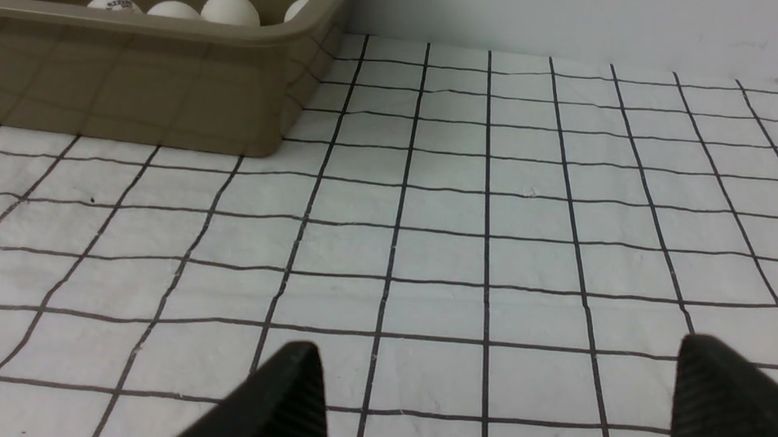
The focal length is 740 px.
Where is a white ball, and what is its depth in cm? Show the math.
Position in the image: (227, 9)
Opposite edges: (204, 6), (256, 11)
Size in the image = √((256 − 204)² + (11 − 6)²) = 52 px
Real size ≈ 3.5 cm
Depth = focal length × real size ÷ size in the image = 740 × 3.5 ÷ 52 = 49.8 cm
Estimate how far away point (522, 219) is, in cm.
40.8
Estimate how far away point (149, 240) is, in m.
0.366
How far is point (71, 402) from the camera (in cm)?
28.3
